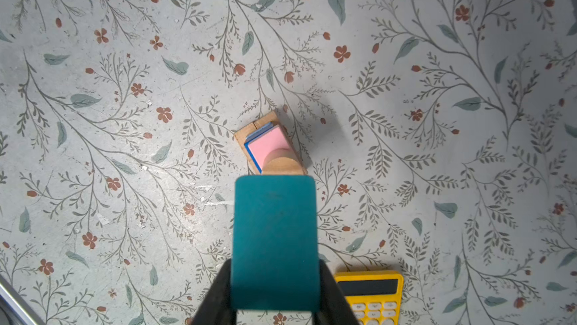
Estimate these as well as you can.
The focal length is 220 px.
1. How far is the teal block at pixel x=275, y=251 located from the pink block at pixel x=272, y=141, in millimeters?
Close to 108 millimeters.
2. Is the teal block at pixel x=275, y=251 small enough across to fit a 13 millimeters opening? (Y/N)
N
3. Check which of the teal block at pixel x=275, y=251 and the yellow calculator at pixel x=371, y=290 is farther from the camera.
Probably the yellow calculator.
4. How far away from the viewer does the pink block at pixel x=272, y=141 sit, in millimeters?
That's 178 millimeters.
